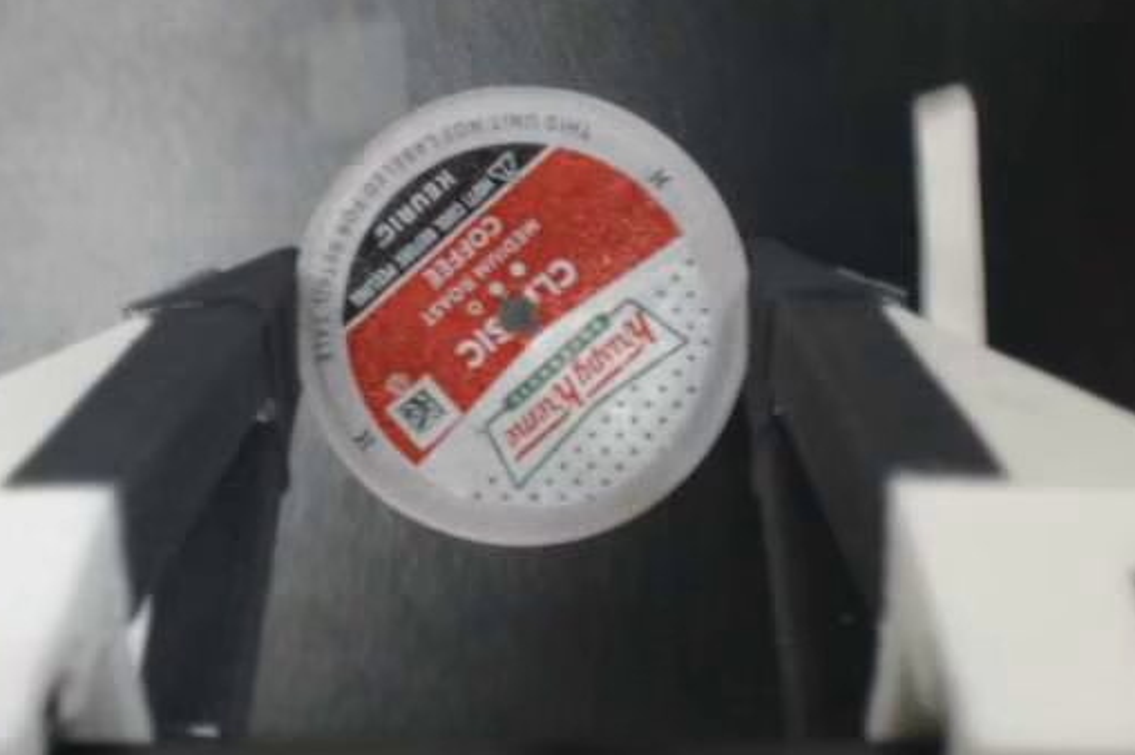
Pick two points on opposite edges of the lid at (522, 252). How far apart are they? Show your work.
True size ≈ 3.9 cm
Opposite edges: (522, 88), (522, 543)
Apparent size = 543 - 88 = 455 px
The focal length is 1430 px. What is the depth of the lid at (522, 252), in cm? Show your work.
Distance from the camera = focal length × true size / apparent size = 1430 × 3.9 / 455 = 12.3 cm
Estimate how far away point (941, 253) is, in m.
0.251
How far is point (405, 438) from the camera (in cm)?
12.4
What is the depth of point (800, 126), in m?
0.255
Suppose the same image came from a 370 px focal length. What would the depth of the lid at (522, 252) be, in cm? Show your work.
Distance from the camera = focal length × true size / apparent size = 370 × 3.9 / 455 = 3.2 cm
